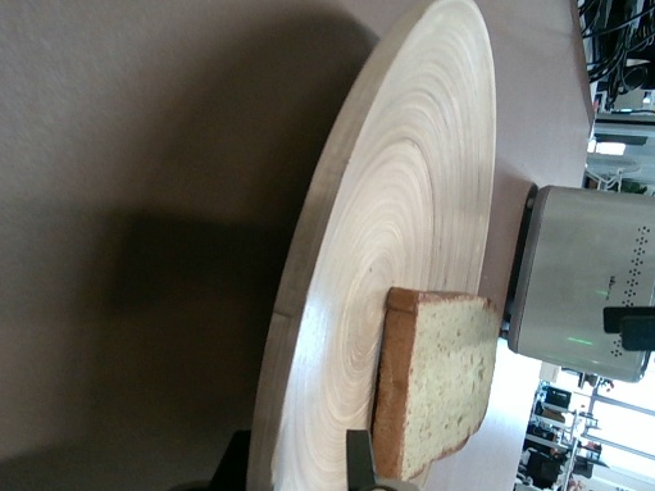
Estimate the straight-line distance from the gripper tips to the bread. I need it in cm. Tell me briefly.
About 16 centimetres from the bread.
